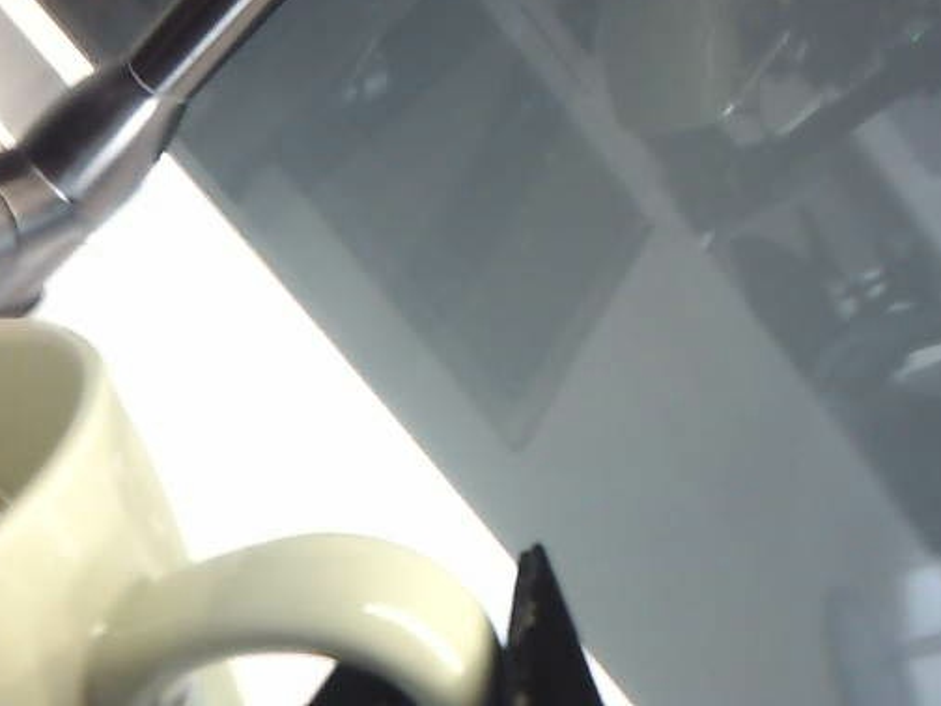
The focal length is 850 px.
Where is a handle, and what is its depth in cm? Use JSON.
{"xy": [292, 615], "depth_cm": 7.8}
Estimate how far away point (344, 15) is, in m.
0.338
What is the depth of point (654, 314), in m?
0.355
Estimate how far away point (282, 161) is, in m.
0.372
